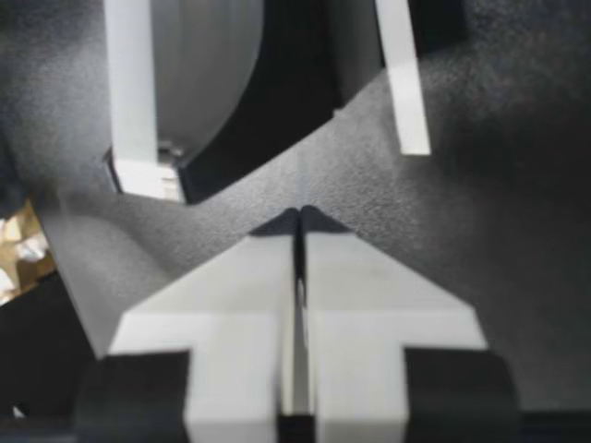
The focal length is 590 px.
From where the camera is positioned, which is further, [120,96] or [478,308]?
[478,308]

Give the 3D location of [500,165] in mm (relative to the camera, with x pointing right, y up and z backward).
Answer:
(50, 16, -142)

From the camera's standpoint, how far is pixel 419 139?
0.505 feet

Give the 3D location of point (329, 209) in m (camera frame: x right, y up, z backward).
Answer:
(0.012, 0.007, -0.191)

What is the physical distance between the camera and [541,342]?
0.157 metres

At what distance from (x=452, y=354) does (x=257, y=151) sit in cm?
8.0

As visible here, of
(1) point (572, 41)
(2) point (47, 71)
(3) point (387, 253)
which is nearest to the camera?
(1) point (572, 41)

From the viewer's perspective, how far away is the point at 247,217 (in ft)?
0.739

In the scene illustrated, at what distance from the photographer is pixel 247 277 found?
8.0cm

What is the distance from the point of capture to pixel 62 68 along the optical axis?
0.892 ft

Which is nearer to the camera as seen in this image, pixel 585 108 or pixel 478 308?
pixel 585 108

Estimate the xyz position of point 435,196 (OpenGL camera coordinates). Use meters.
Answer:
(0.039, 0.009, -0.159)

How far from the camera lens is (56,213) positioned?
0.369m

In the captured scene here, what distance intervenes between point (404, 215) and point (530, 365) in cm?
5.4

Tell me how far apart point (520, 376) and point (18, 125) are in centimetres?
30.9

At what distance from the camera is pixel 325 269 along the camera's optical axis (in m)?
0.083

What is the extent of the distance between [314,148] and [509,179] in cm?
6.3

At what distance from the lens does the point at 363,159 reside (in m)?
0.171

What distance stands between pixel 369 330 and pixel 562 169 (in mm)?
90

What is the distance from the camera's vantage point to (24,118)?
0.336 meters

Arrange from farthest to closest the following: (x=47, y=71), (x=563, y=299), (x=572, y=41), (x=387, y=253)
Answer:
1. (x=47, y=71)
2. (x=387, y=253)
3. (x=563, y=299)
4. (x=572, y=41)

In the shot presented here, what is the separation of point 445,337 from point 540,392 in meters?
0.120
